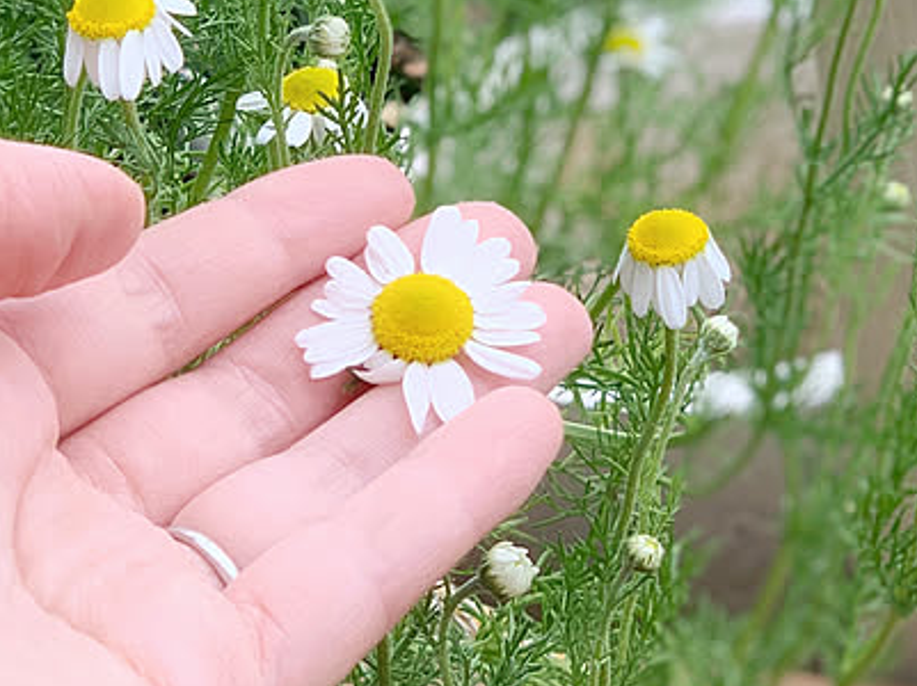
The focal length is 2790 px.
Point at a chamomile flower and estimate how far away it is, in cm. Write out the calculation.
Position in the image: (426, 316)
Edge pixels: (296, 337), (538, 305)
Size in the image = √((538 − 296)² + (337 − 305)²) = 244 px
Real size ≈ 2.3 cm
Depth = focal length × real size / size in the image = 2790 × 2.3 / 244 = 26.3 cm
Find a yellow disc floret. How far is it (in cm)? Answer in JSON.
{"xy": [421, 318], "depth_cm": 25.4}
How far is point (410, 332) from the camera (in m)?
0.255
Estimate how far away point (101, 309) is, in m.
0.266
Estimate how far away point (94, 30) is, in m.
0.248
